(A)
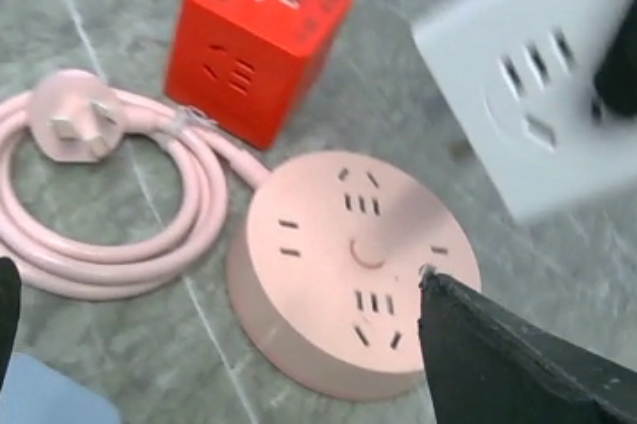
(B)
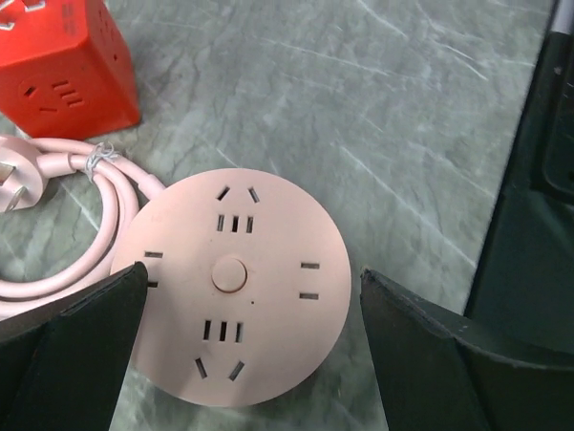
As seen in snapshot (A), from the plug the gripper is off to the right.
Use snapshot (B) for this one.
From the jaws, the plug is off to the left as seen in the photo.
